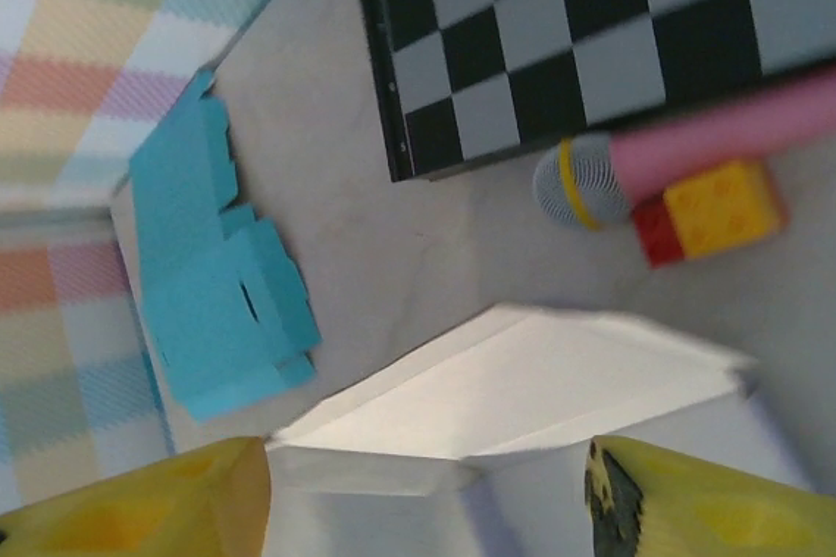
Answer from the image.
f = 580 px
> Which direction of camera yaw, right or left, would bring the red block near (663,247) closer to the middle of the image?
right
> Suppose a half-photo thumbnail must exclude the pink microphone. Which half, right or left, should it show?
left
